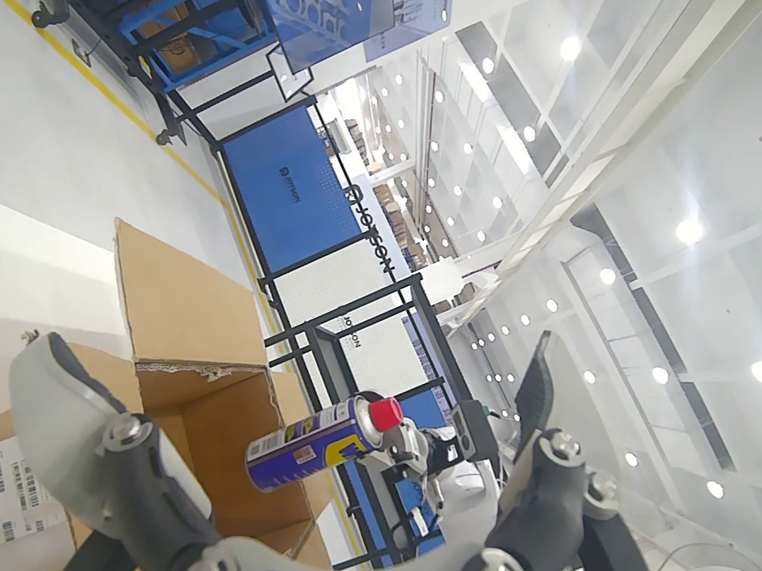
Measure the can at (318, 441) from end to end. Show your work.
Actual size: about 18.9 cm
Opposite edges: (247, 471), (400, 408)
Size in pixels = sqrt((400 - 247)^2 + (471 - 408)^2) = 165 px
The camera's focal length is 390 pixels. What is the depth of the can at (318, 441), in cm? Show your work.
Depth = focal length * actual size / size in pixels = 390 * 18.9 / 165 = 44.7 cm
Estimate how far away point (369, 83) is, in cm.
473.1
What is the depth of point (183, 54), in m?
2.884
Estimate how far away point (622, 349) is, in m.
5.293
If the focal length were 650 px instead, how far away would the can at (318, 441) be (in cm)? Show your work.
Depth = focal length * actual size / size in pixels = 650 * 18.9 / 165 = 74.5 cm
